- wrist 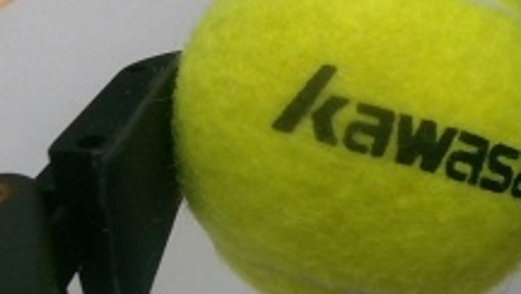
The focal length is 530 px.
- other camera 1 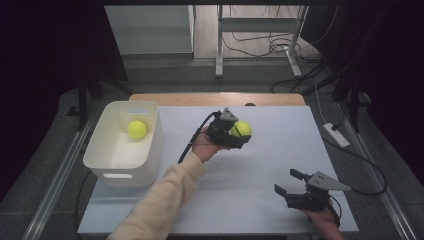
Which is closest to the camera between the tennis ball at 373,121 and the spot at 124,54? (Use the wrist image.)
tennis ball at 373,121
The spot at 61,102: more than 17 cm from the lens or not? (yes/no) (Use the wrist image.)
yes
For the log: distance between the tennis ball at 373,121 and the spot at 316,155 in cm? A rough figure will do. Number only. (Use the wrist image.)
1
